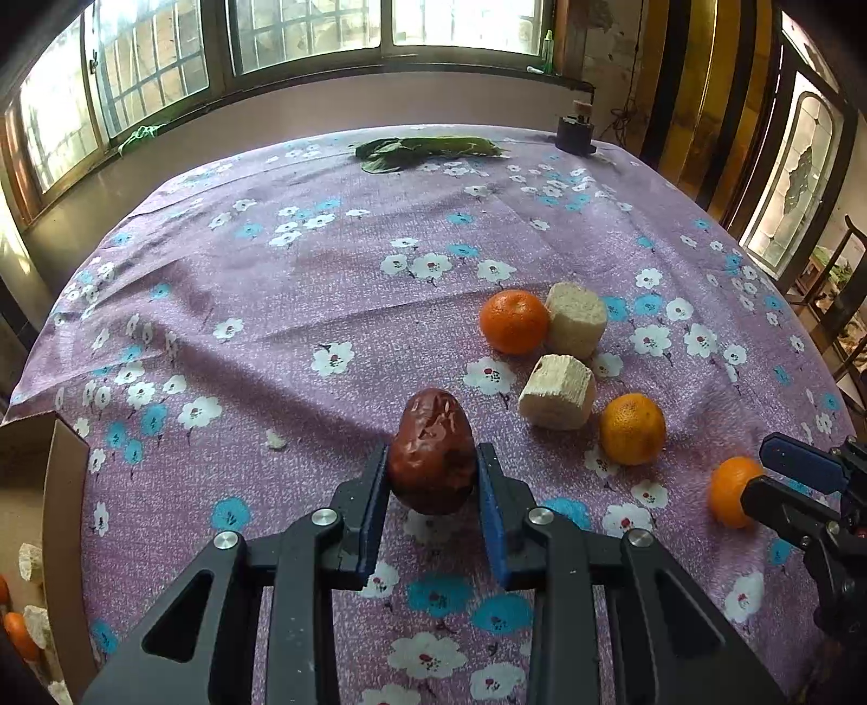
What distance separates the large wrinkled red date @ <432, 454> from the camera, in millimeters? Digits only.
101

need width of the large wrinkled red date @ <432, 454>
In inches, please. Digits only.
1.1

